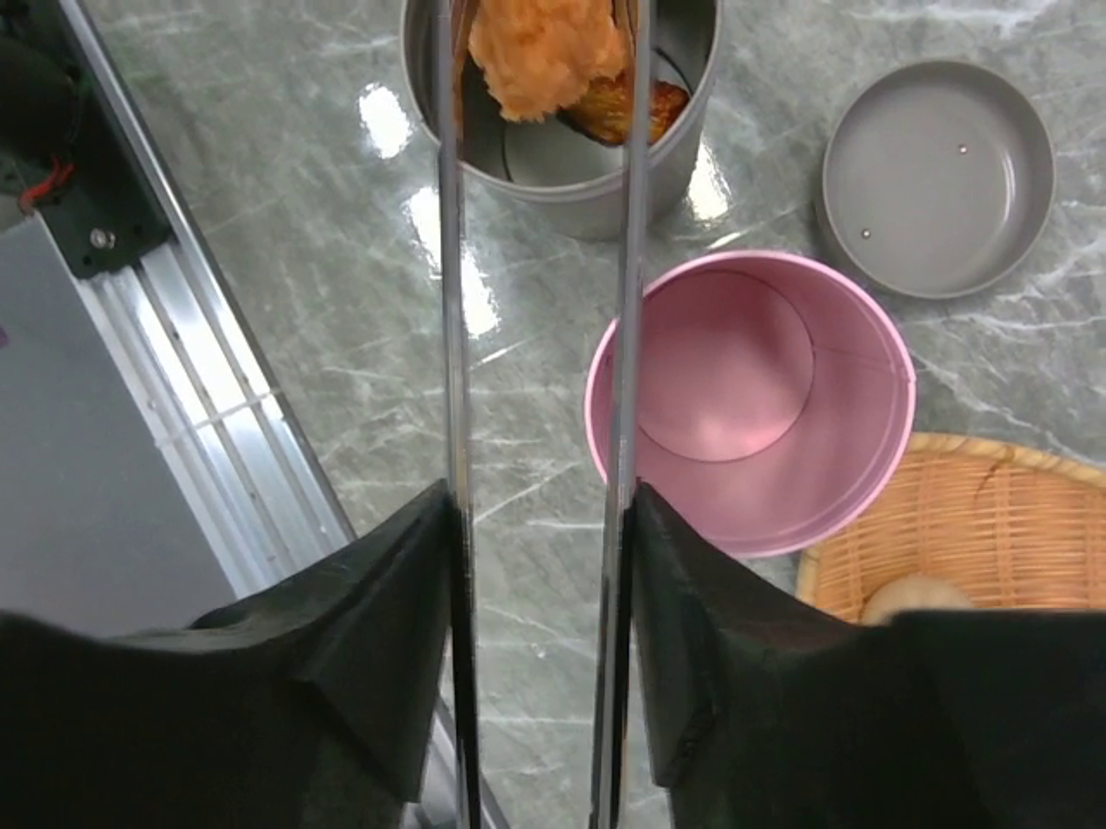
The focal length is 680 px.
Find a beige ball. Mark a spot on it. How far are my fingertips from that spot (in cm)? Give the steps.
Where the fingertips would meet: pixel (541, 495), depth ≈ 14.9 cm
Beige ball: pixel (916, 591), depth ≈ 35.2 cm
Forward = object depth − fingertip depth = 35.2 − 14.9 = 20.3 cm
Right of the fingertips ≈ 18.8 cm
Down from the fingertips ≈ 7.6 cm
Straight-line distance = √(forward² + right² + down²) = √(20.3² + 18.8² + 7.6²) = 28.7 cm
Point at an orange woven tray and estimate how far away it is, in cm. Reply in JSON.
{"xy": [999, 518], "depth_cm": 34.8}
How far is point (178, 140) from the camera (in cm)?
40.2
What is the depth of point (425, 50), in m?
0.235
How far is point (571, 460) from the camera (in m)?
0.395
